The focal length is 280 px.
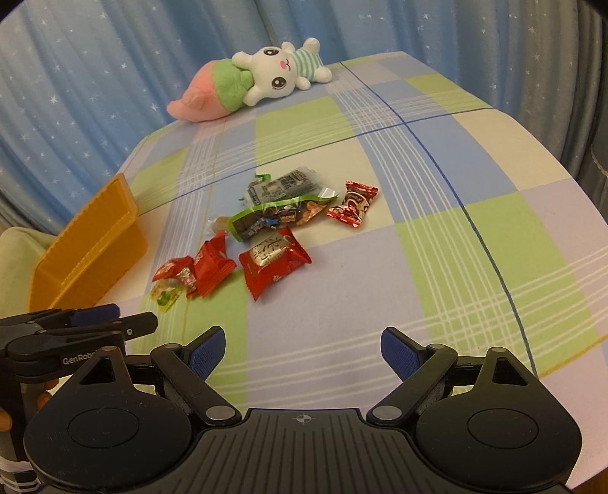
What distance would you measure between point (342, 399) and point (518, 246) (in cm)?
19.8

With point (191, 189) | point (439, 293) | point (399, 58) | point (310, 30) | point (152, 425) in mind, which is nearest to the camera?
point (152, 425)

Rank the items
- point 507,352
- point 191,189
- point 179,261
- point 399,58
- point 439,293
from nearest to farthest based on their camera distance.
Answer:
1. point 507,352
2. point 439,293
3. point 179,261
4. point 191,189
5. point 399,58

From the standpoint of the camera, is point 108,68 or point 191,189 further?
point 108,68

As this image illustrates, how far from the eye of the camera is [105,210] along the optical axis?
0.420 metres

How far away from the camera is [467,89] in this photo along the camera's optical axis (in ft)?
2.309

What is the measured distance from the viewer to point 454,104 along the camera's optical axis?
0.347 m

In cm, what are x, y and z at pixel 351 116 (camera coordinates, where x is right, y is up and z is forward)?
(7.5, 22.6, 39.4)

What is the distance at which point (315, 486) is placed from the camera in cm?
3.7

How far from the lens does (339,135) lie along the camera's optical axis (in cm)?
37.1

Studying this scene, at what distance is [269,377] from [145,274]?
22.9 centimetres

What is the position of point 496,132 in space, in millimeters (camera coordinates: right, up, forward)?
(260, 175, 287)

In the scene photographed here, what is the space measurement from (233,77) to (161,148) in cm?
24.6

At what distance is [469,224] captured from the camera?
229mm

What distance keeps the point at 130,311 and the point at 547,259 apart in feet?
1.468

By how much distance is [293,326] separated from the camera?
230mm

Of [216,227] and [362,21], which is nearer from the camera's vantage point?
[216,227]

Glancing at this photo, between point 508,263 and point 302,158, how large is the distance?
0.279 metres

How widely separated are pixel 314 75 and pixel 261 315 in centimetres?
51.2

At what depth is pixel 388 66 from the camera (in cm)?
49.6

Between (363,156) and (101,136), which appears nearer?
(363,156)

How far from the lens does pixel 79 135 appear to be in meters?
0.684

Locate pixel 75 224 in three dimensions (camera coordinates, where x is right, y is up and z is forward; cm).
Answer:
(-41.2, 7.0, 39.4)
